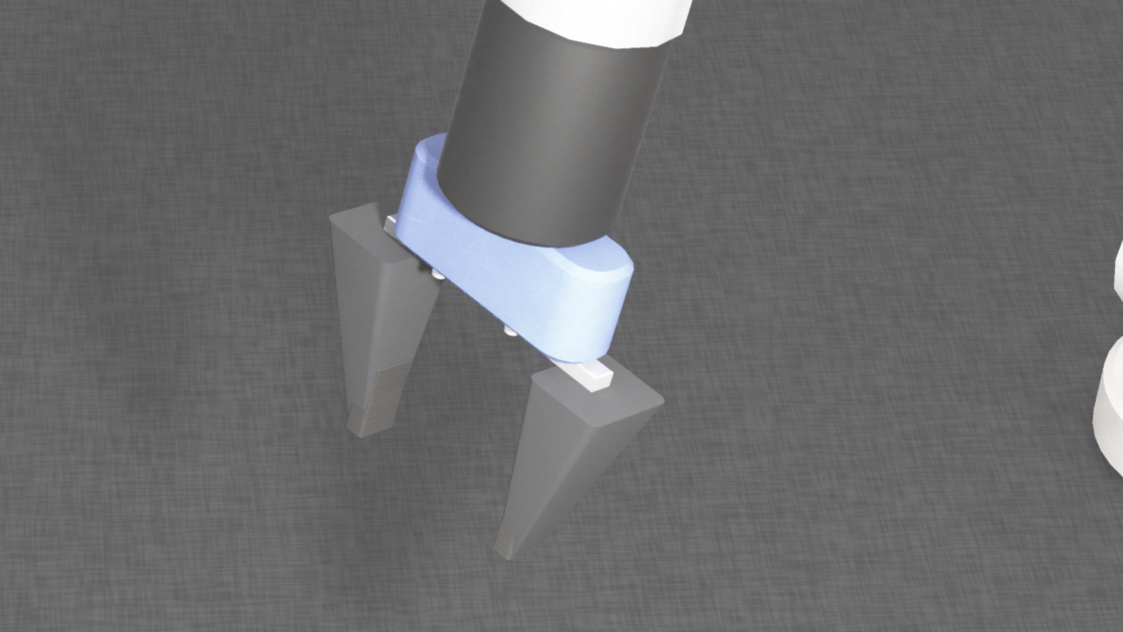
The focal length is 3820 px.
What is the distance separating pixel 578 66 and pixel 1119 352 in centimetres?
63.0

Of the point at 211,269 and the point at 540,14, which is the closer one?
the point at 540,14

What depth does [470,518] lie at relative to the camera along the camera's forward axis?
1.640 m

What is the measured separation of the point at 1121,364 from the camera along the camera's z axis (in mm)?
1703

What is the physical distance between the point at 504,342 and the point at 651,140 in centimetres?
17.6

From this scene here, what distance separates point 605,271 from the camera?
1172 mm

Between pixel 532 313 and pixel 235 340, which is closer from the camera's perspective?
pixel 532 313

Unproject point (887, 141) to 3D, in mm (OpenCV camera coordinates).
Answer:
(160, -86, 1877)

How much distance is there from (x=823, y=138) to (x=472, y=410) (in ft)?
0.912

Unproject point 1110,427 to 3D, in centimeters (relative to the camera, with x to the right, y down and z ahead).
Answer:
(24.3, 5.0, 169.2)

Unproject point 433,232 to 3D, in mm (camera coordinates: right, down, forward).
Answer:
(-40, -26, 1208)

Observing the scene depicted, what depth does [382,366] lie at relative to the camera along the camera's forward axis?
1252mm

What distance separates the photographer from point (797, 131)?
187.7 centimetres

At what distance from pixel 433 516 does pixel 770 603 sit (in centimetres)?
15.0

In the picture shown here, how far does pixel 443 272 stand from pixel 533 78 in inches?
3.67

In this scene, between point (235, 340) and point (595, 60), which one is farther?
point (235, 340)

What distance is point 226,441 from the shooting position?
1665 mm

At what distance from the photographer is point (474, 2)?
1.939 m

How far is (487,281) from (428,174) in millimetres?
39

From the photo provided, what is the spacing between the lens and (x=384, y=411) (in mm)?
1266

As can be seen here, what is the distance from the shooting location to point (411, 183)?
3.971ft
